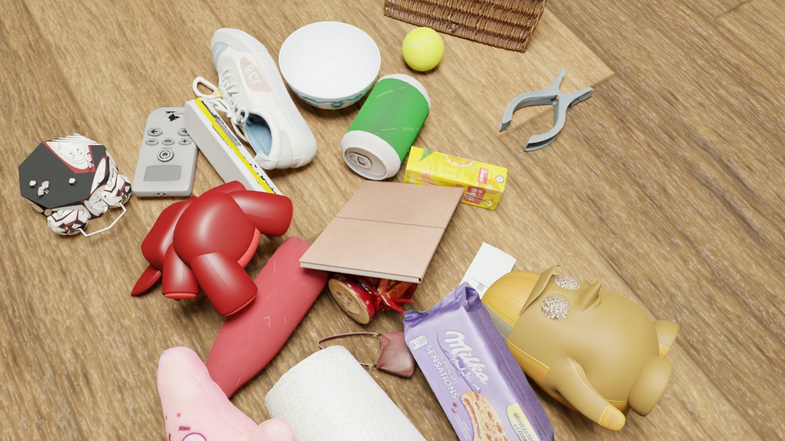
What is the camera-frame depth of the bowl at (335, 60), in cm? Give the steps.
Opposite edges: (278, 65), (380, 65)
Actual size parallel to the image plane: about 15.1 cm
Size in the image = 380 - 278 = 102 px
Focal length: about 560 px
Distance = focal length * actual size / size in the image = 560 * 15.1 / 102 = 82.9 cm
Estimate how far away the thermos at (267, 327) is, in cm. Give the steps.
Opposite edges: (310, 243), (214, 381)
Actual size parallel to the image plane: about 19.5 cm
Size in the image = sqrt((310 - 214)^2 + (381 - 243)^2) = 168 px
Distance = focal length * actual size / size in the image = 560 * 19.5 / 168 = 65.0 cm
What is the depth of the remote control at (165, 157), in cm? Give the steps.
Opposite edges: (174, 107), (160, 197)
Actual size parallel to the image plane: about 12.7 cm
Size in the image = sqrt((174 - 160)^2 + (197 - 107)^2) = 91 px
Distance = focal length * actual size / size in the image = 560 * 12.7 / 91 = 78.2 cm
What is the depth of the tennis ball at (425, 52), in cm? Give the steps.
Opposite edges: (423, 26), (423, 71)
Actual size parallel to the image plane: about 7.0 cm
Size in the image = 71 - 26 = 45 px
Distance = focal length * actual size / size in the image = 560 * 7.0 / 45 = 87.1 cm
